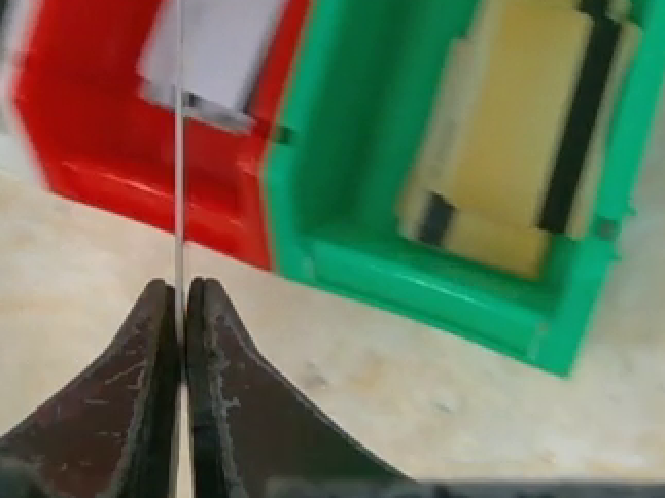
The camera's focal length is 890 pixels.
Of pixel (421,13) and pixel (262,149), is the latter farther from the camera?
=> no
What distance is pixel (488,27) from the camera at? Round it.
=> 0.37 m
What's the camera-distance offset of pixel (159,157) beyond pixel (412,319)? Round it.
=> 0.07 m
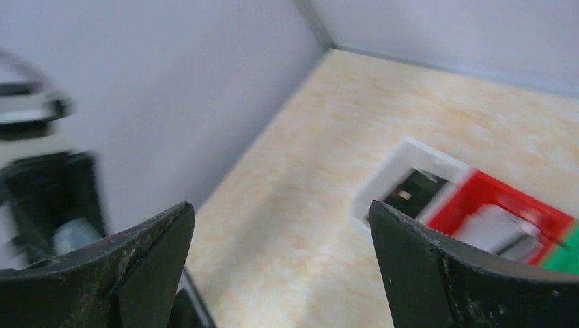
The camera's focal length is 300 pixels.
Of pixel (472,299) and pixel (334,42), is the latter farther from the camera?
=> yes
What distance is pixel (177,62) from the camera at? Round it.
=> 0.67 m
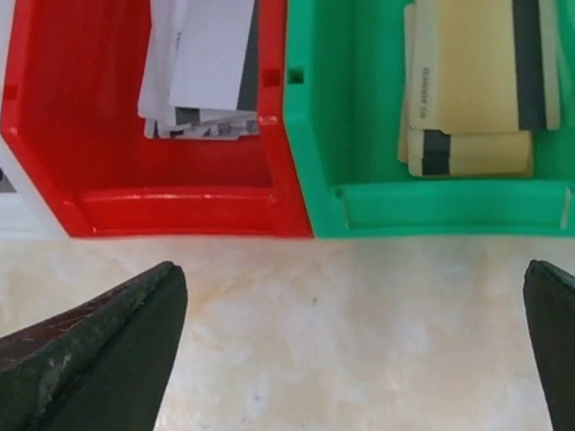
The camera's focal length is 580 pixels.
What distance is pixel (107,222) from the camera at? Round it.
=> 0.28 m
